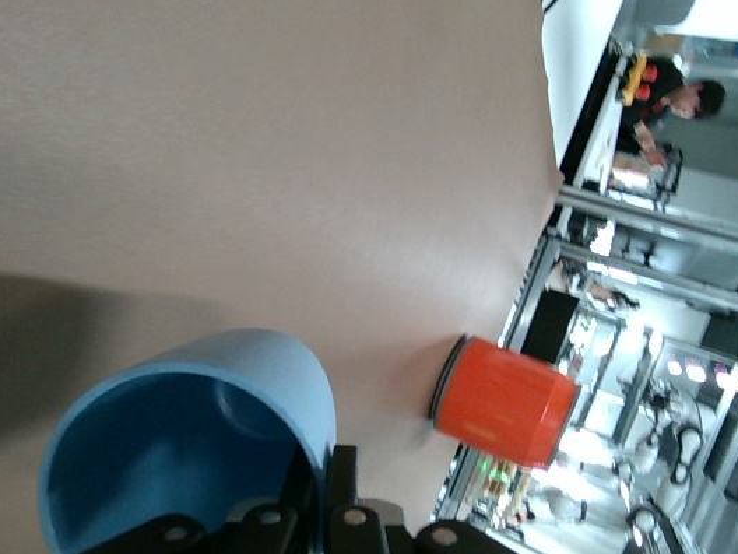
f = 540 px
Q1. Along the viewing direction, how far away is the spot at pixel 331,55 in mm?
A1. 320

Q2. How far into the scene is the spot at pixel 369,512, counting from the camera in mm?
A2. 121

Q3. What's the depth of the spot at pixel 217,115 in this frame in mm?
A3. 252

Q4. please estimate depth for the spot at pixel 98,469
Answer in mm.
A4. 154

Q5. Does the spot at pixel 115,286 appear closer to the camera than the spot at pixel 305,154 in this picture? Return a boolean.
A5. true

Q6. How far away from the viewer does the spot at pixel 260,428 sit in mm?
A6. 227

